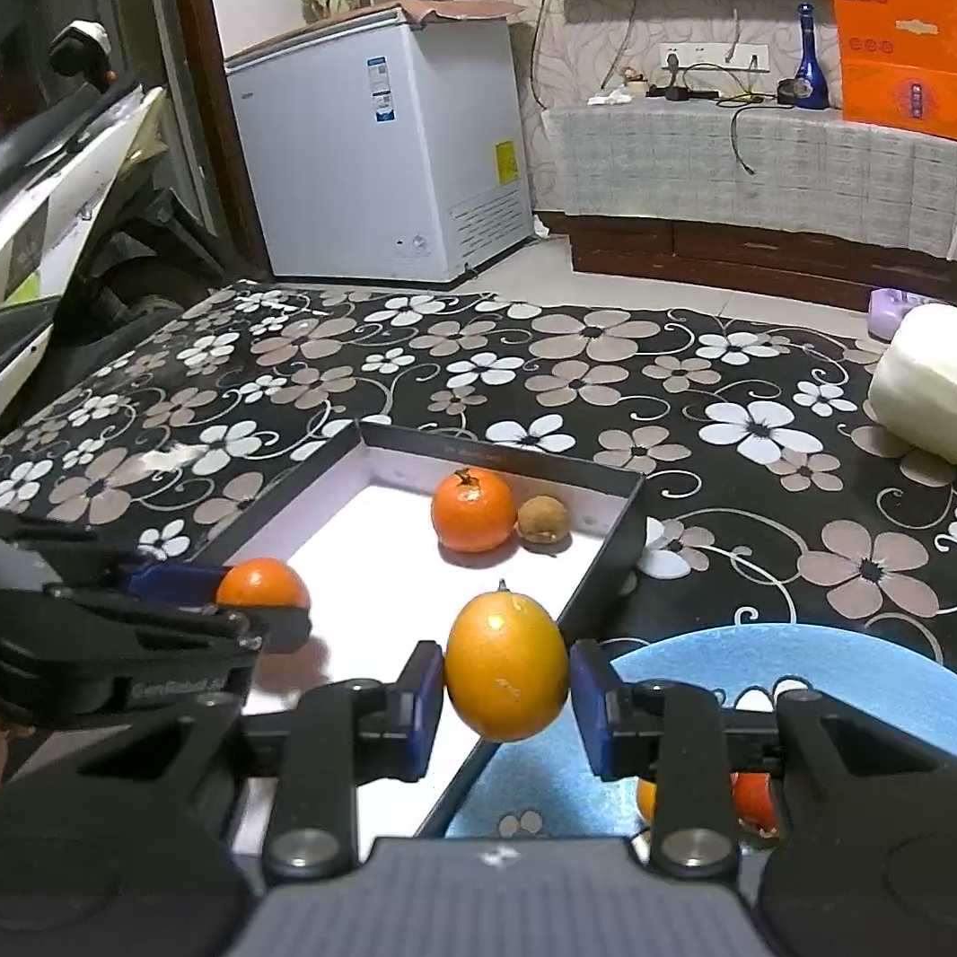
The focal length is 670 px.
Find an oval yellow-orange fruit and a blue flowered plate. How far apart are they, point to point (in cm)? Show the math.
Oval yellow-orange fruit: pixel (504, 668), depth ≈ 13.7 cm
Blue flowered plate: pixel (534, 789), depth ≈ 20.5 cm
Offset across the image ≈ 6.2 cm
Depth offset = 20.5 − 13.7 = 6.8 cm
Straight-line distance = √(offset across the image² + depth offset²) = √(6.2² + 6.8²) = 9.2 cm
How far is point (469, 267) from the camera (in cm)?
201.5
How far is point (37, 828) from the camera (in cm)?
4.9
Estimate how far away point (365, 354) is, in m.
0.555
